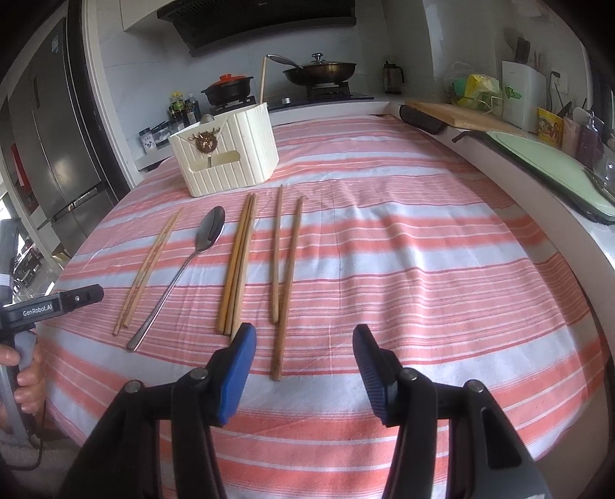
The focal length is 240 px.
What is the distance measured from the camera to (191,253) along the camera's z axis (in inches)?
10.10

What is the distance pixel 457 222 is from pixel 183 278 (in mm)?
304

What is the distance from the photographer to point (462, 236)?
0.662 feet

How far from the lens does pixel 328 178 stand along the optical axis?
328 millimetres

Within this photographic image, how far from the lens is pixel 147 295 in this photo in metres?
0.22

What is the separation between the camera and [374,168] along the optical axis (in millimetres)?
332

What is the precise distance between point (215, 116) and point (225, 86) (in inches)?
24.04

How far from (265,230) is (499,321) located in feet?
0.81

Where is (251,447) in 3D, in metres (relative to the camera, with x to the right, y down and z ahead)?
(-0.030, 0.105, 0.104)

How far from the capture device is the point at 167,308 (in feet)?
0.66

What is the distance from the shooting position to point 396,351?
136mm

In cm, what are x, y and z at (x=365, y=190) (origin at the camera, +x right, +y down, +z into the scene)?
(8.1, -9.7, 28.9)

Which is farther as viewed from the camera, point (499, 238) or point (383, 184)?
point (383, 184)

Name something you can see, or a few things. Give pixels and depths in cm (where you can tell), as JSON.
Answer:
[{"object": "green tray", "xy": [546, 165]}, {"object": "metal spoon", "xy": [210, 229], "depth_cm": 25.9}, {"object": "fridge", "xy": [54, 146]}, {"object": "counter", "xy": [500, 161]}, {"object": "cream utensil holder", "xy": [225, 152], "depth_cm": 31.7}, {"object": "cutting board", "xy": [454, 115], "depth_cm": 33.4}]

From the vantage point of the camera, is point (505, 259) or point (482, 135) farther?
point (482, 135)

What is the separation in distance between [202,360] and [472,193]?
36.4cm

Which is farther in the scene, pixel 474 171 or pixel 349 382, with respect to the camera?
pixel 474 171

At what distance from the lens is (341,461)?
9.2 cm
